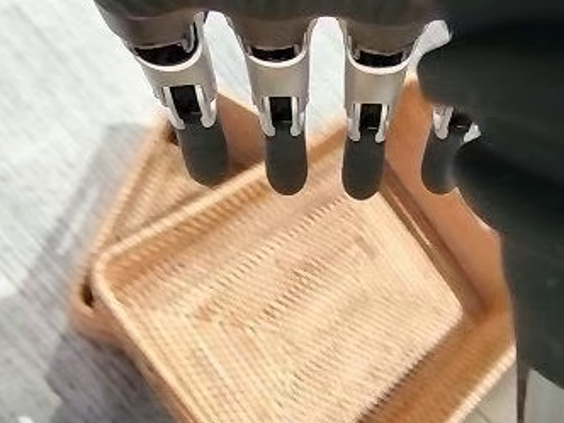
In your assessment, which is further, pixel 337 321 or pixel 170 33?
pixel 337 321

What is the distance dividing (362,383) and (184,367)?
0.18m

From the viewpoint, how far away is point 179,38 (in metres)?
0.13

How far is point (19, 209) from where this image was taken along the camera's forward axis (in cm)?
58.8

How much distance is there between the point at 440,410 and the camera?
44.1 cm

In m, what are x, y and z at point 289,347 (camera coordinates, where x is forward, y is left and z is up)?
(0.505, -0.007, -0.133)

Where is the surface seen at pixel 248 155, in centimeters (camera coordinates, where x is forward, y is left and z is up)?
(62.9, 3.7, 6.2)

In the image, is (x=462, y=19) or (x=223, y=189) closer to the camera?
(x=462, y=19)

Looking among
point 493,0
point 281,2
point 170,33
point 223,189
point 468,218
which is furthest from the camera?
point 468,218

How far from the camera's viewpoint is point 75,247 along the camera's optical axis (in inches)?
23.27

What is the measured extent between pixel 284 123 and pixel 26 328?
47.9 cm

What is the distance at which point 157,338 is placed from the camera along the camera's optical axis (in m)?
0.47

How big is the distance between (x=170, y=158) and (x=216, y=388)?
0.970ft

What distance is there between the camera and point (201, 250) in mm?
512

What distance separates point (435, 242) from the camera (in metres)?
0.60

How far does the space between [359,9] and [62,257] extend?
56.0 centimetres

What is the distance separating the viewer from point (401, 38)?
0.13 meters

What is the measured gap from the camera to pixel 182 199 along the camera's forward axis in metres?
0.65

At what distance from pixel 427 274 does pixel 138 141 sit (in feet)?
1.22

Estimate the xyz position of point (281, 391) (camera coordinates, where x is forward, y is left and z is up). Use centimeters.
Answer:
(48.4, 0.1, -17.1)

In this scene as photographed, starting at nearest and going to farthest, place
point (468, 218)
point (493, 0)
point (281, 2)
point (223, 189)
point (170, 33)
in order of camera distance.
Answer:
point (493, 0) → point (281, 2) → point (170, 33) → point (223, 189) → point (468, 218)

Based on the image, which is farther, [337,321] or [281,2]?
[337,321]

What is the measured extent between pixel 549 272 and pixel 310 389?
0.47 meters
